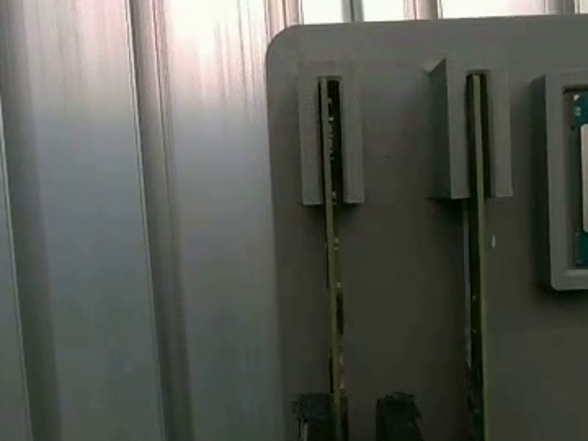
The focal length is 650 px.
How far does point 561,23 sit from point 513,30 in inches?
0.53

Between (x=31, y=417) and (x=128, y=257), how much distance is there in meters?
0.057

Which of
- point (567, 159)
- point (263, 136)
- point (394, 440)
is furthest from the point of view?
point (263, 136)

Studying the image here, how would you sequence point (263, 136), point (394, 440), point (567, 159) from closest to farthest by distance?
point (394, 440) < point (567, 159) < point (263, 136)

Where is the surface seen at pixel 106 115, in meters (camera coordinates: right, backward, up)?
(-0.055, -0.190, 0.031)

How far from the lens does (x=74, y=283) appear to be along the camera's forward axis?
0.632 ft

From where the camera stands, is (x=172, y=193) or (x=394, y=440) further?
(x=172, y=193)

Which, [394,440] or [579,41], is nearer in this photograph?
[394,440]

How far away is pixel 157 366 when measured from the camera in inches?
7.57

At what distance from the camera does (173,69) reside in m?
0.188

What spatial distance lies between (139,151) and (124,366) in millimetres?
64

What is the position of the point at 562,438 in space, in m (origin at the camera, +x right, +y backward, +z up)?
(0.077, -0.181, -0.062)

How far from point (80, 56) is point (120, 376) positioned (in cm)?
9.5

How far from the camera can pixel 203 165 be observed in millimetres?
189

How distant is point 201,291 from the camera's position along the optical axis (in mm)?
190

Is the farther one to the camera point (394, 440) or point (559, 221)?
point (559, 221)

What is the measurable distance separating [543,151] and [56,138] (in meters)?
0.138

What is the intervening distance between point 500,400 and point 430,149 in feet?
0.243

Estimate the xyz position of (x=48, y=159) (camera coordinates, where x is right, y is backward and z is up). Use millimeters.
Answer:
(-72, -192, 18)

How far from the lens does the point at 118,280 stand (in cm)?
19.2

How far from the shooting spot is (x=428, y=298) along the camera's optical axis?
179 mm

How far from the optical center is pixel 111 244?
191 mm

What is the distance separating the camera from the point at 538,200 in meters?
0.174
